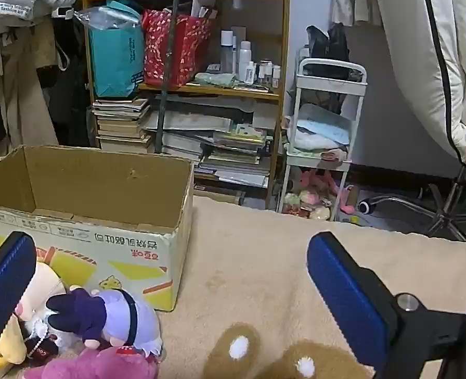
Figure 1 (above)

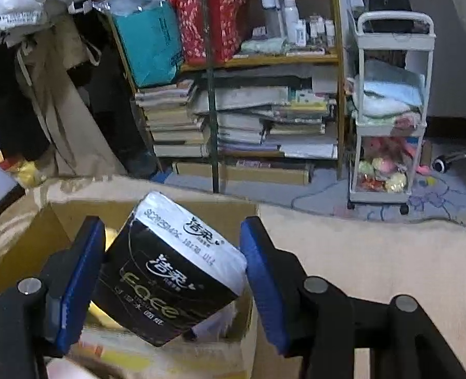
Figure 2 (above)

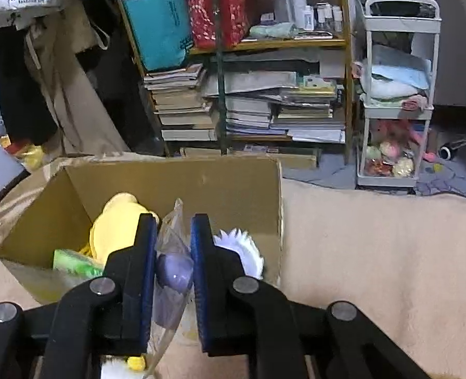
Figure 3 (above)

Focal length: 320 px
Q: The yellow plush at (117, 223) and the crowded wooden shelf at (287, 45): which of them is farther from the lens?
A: crowded wooden shelf
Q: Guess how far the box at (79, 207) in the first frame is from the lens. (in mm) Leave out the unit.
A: 419
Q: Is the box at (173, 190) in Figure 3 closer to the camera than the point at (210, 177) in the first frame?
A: Yes.
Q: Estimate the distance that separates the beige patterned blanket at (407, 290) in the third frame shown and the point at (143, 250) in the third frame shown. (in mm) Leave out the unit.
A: 297
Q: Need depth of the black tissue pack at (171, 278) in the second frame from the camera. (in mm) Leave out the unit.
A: 102
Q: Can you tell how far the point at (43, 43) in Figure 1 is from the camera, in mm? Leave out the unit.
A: 915
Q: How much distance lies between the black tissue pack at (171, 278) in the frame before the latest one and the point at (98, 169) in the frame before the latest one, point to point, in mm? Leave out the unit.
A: 1158
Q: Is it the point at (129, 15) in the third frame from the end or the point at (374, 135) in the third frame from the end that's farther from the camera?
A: point at (374, 135) in the third frame from the end
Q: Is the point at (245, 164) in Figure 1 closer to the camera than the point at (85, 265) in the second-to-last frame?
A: No.
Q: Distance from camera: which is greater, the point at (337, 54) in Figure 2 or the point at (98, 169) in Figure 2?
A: point at (98, 169) in Figure 2
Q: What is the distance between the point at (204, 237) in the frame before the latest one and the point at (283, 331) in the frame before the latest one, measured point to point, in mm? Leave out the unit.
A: 44
